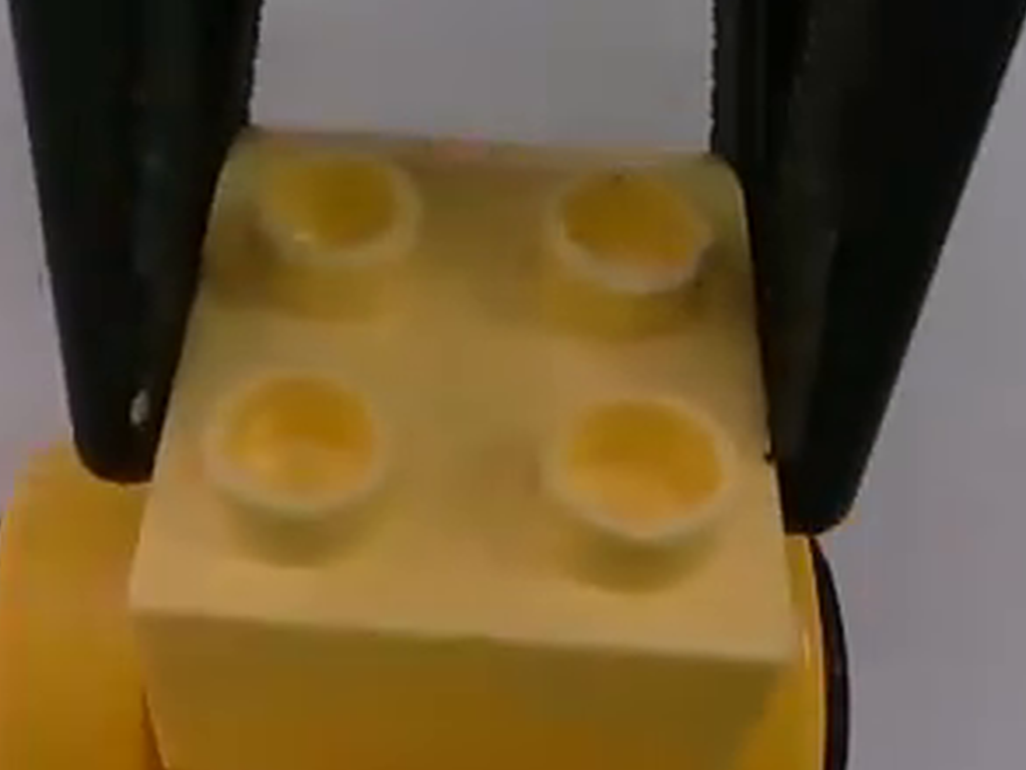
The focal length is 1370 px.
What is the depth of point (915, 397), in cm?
14.1
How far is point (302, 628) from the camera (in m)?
0.067
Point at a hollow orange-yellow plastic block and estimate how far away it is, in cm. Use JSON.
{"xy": [456, 551], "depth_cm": 6.8}
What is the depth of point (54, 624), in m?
0.085
